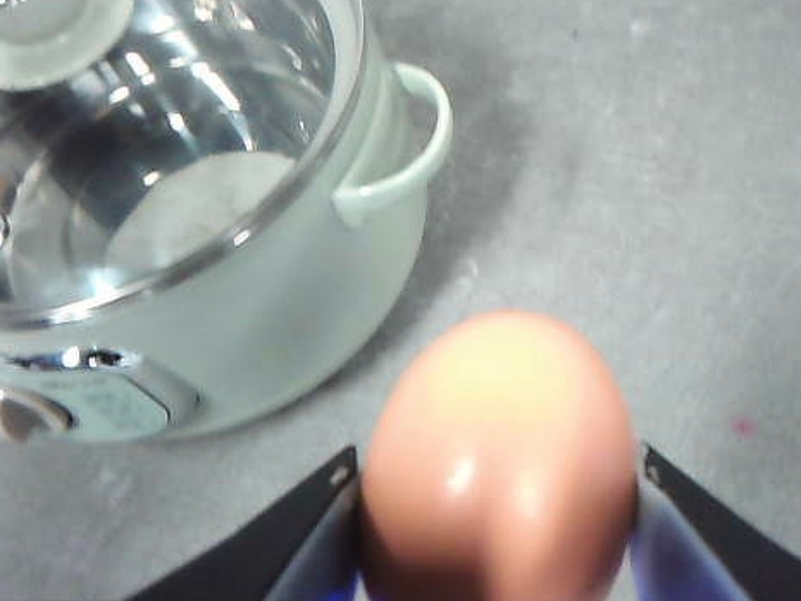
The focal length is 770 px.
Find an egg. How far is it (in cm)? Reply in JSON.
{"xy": [500, 477], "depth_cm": 10.0}
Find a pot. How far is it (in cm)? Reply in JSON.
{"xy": [181, 167], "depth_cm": 43.9}
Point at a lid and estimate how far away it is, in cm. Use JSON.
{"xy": [147, 69], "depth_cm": 40.8}
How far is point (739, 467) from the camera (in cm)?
35.6
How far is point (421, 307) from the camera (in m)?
0.417
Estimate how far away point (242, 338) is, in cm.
31.5
